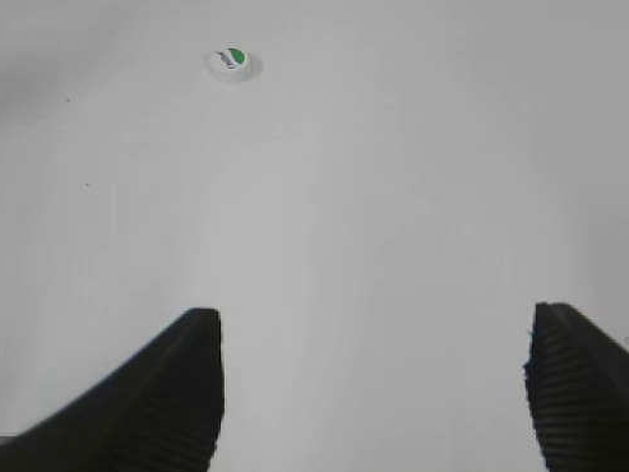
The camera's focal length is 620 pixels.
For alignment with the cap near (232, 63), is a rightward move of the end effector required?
No.
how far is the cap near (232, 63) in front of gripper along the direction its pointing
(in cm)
39
